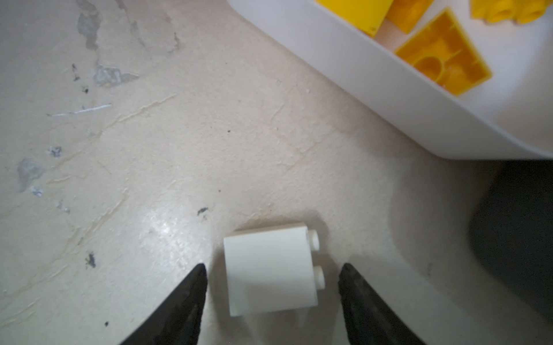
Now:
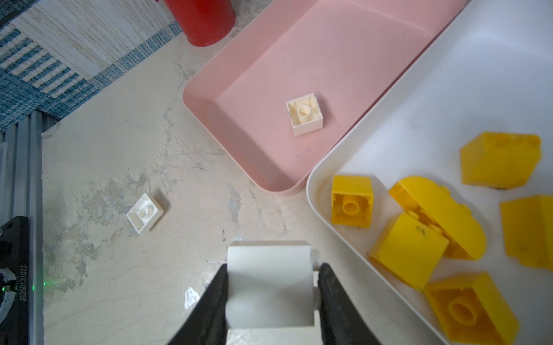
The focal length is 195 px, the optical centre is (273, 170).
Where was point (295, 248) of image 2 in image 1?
moved
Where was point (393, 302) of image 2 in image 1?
[336, 106]
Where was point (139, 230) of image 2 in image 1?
out of view
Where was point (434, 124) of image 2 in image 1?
out of view
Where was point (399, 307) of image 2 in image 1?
[344, 111]
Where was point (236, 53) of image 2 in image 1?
out of view
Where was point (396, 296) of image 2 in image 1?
[340, 99]
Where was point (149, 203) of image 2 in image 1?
out of view
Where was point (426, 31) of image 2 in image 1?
out of view
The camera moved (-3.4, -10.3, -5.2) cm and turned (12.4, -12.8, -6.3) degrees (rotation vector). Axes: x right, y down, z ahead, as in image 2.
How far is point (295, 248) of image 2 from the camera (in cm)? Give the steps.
Same point in image 1: it moved, so can't triangulate
Depth ≈ 8.7 cm
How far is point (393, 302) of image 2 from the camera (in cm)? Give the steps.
Same point in image 1: (336, 106)
Lens distortion: small, but non-square pixels can throw off triangulation
Depth ≈ 15.4 cm
